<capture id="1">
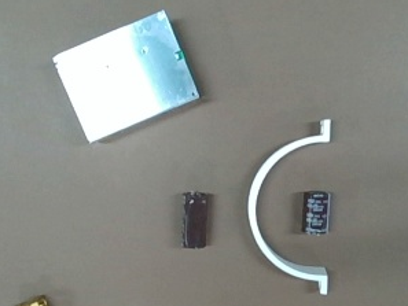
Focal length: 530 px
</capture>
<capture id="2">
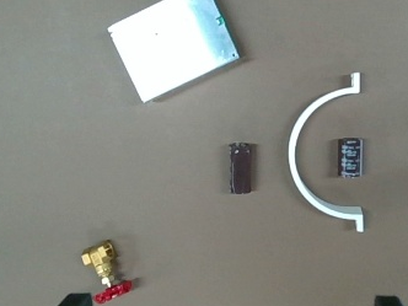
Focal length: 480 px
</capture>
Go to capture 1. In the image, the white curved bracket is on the right.
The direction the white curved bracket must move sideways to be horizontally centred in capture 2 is left.
